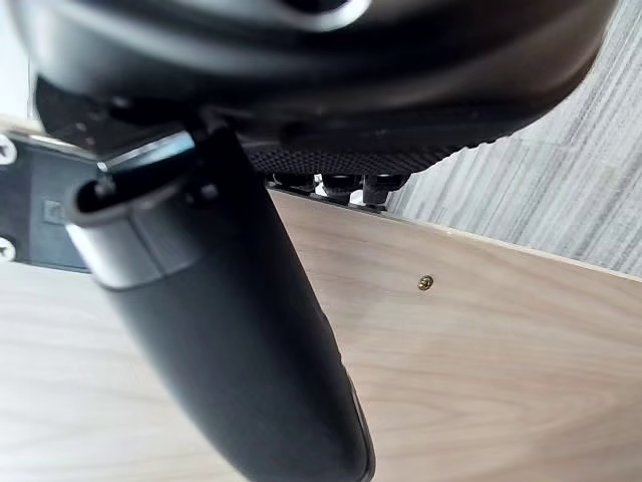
The black plate at column 40, row 216 or the tiny screw at column 425, row 282: which one is nearer the camera?
Answer: The black plate is nearer the lens.
Let me know the depth of the wooden door at column 501, row 383.
Answer: Maybe 23.9 centimetres.
farther from camera: the point at column 624, row 153 than the point at column 383, row 422? Answer yes or no.
Answer: yes
Estimate the depth separation of the point at column 287, row 304 relative to the point at column 156, row 23.
Answer: Looks like 2.5 centimetres.
